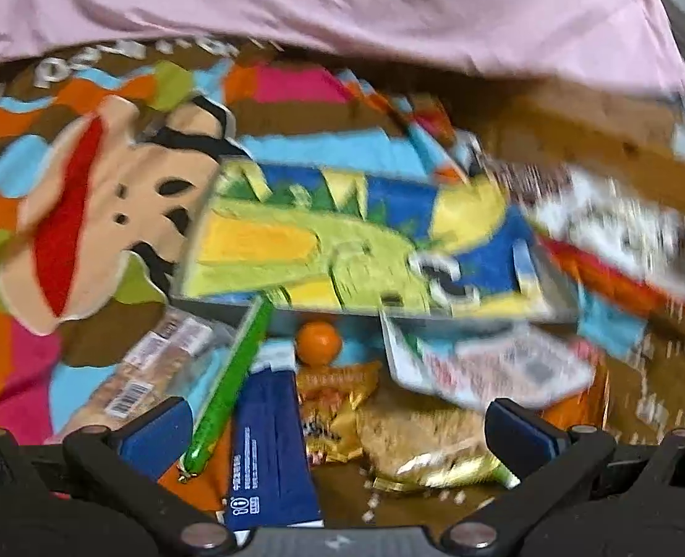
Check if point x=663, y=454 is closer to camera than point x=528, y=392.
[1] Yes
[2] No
[1] Yes

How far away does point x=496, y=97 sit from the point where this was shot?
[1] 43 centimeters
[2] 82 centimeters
[2] 82 centimeters

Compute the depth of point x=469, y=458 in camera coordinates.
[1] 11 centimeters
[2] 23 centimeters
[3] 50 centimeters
[2] 23 centimeters

